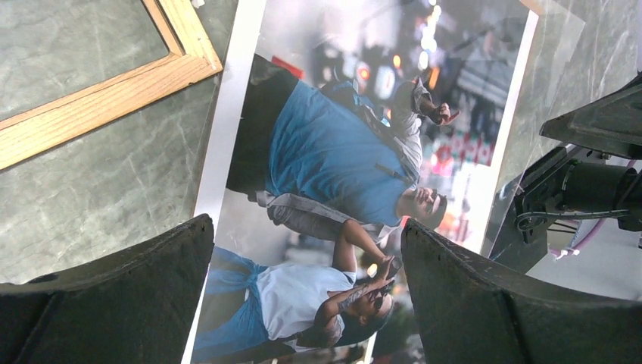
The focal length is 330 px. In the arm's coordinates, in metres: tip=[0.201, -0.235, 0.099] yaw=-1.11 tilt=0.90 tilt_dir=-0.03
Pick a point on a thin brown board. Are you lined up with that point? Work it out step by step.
Thin brown board: at (48, 125)
Spot straight below the gripper: (247, 195)
Offset right in the picture ≈ -0.106 m
Offset up in the picture ≈ 0.044 m
Picture right, in the arm's axes = (cos(yaw), sin(yaw)) = (cos(-1.11), sin(-1.11)) = (0.445, -0.896)
Picture up, in the arm's axes = (-sin(yaw), cos(yaw)) = (0.896, 0.445)
Move = offset right × picture right + offset up × picture up = -0.106 × (0.445, -0.896) + 0.044 × (0.896, 0.445) = (-0.008, 0.115) m
Target = tip + move = (0.201, -0.235) + (-0.008, 0.115) = (0.193, -0.120) m
Length of the move = √((-0.008)² + 0.115²) = 0.115 m
Lined up (within 0.02 m)? 0.115 ≥ 0.02, so no
